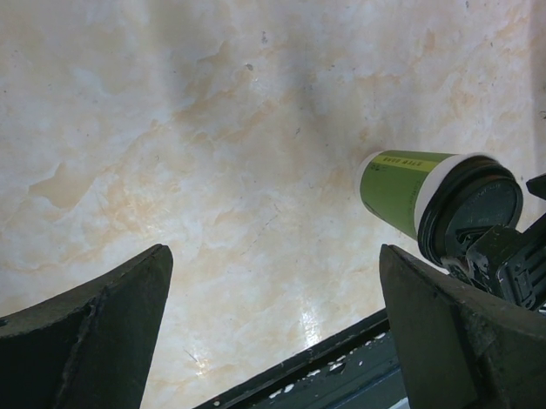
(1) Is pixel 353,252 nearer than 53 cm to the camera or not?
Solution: Yes
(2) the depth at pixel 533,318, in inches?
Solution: Around 3.1 in
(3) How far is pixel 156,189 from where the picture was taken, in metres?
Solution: Around 0.296 m
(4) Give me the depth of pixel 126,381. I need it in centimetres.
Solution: Around 10.5 cm
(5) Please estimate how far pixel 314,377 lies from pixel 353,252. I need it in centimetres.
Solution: Around 15.0 cm
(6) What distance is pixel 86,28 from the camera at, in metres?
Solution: Around 0.250 m
